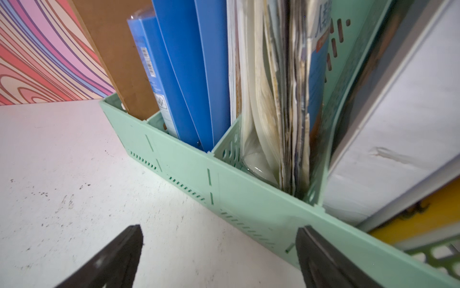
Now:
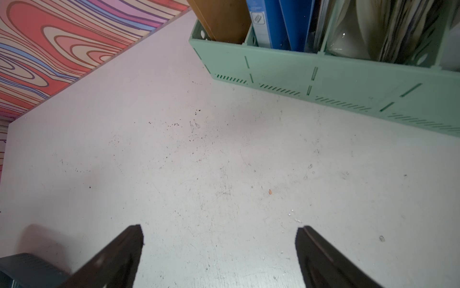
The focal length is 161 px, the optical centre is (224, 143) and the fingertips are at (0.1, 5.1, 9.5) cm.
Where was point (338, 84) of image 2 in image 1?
[235, 199]
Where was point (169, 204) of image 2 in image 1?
out of view
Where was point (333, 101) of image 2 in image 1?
[237, 221]
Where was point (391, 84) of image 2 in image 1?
[282, 215]
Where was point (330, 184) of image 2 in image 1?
out of view
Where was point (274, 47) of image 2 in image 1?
[180, 138]
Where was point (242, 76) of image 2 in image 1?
[150, 159]
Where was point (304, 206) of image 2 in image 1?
out of view
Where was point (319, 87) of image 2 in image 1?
[219, 197]
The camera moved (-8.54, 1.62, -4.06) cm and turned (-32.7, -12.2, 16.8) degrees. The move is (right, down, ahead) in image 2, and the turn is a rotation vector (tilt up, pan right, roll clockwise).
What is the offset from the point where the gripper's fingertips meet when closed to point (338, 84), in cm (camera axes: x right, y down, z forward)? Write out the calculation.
Match in image 1: (235, 199)
Lens distortion: small
Without the rotation = (235, 199) rotated by (32.7, 12.2, -16.8) degrees = (273, 95)
Shift in x = 273 - 338 = -65 px
Pixels from centre = 273 - 224 = 49 px
Depth = (focal length * move right - pixels from centre * move ahead) / shift = (161 * (-8.54) - 49 * (-4.06)) / (-65) = (-1374.94 - (-198.94)) / (-65) = -1176 / (-65) = 18.1 cm
Right of the camera ≈ 12.9 cm
Down from the camera ≈ -6.1 cm
Offset = (right, down, depth) - fingertips = (12.9, -6.1, 18.1) - (0.1, 5.1, 9.5) = (12.8, -11.2, 8.6) cm
Is that point where the fingertips would close? no
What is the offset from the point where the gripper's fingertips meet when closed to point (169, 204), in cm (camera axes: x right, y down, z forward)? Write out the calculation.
Match in image 1: out of view, so can't triangulate
Depth ≈ 28.4 cm
Right of the camera ≈ -9.7 cm
Down from the camera ≈ 9.9 cm
Offset = (right, down, depth) - fingertips = (-9.7, 9.9, 28.4) - (0.1, 5.1, 9.5) = (-9.8, 4.8, 18.9) cm
Is that point where the fingertips would close? no
